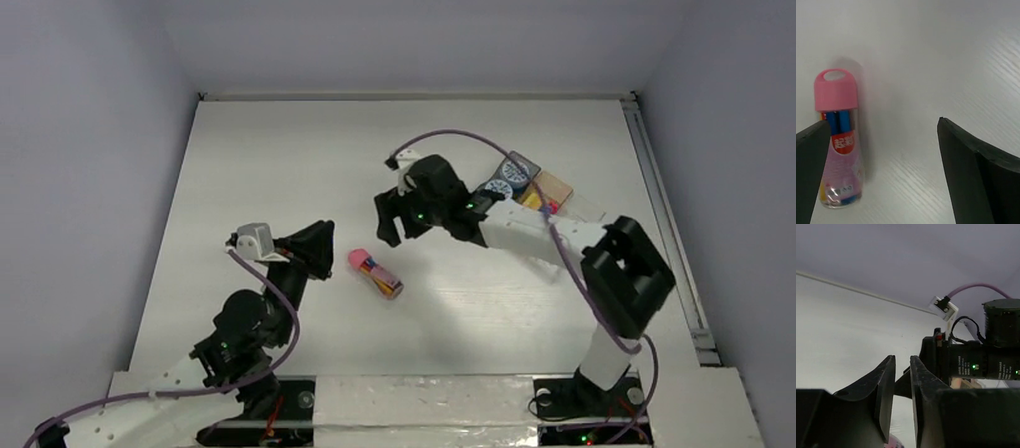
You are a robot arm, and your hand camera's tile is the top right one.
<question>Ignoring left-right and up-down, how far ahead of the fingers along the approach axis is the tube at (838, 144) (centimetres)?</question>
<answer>2.0 centimetres more.</answer>
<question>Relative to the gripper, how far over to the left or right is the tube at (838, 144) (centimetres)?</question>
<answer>It comes to 4.3 centimetres to the left.</answer>
